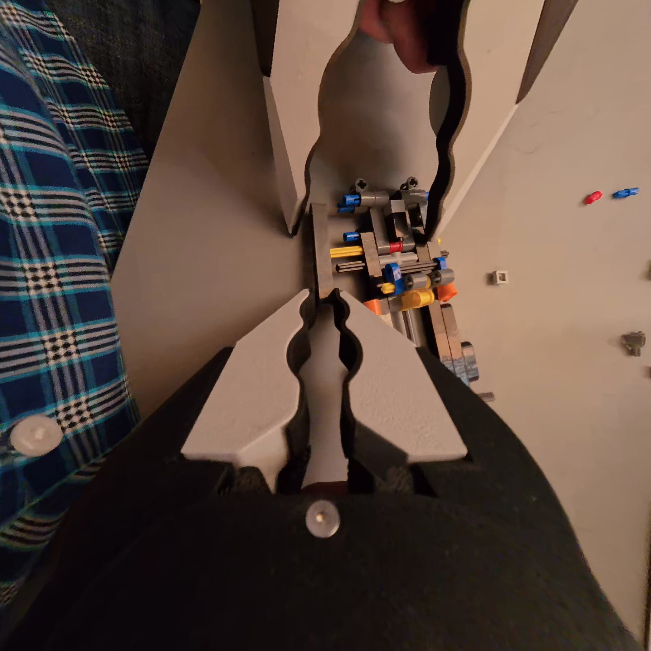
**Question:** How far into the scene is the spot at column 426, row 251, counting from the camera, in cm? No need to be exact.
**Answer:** 16 cm.

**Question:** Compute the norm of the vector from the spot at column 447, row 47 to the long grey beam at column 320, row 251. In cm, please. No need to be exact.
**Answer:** 9 cm.

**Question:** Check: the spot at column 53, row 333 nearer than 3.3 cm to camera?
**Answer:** No.

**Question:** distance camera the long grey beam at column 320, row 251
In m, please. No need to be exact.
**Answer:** 0.14 m.

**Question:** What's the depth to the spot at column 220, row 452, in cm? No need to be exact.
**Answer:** 6 cm.

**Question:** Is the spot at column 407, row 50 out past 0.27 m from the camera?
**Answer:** No.

